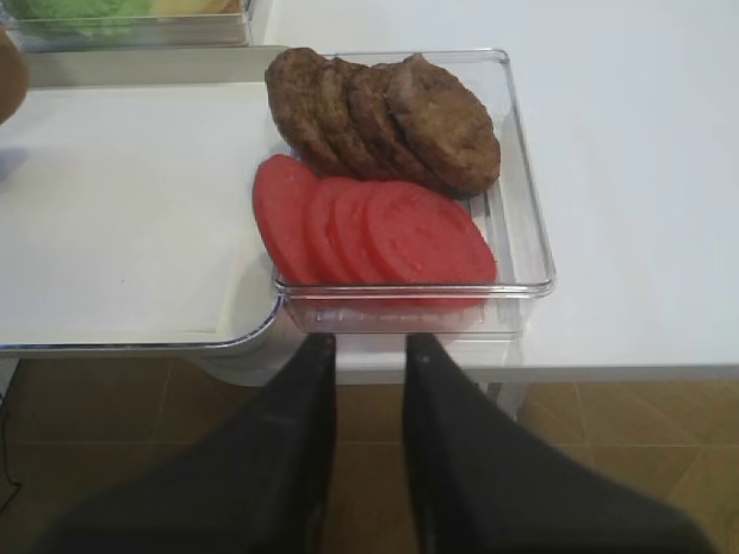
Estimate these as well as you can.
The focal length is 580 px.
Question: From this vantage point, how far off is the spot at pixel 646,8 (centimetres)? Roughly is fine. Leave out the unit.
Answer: 48

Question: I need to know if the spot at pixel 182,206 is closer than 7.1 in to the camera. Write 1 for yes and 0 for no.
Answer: 0

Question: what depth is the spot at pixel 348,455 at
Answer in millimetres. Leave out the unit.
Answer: 1043

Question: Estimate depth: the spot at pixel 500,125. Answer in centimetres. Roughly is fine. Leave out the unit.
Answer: 38

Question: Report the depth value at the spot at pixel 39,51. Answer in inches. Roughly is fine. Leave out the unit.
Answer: 17

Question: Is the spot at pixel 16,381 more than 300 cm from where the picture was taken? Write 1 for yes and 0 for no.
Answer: 0

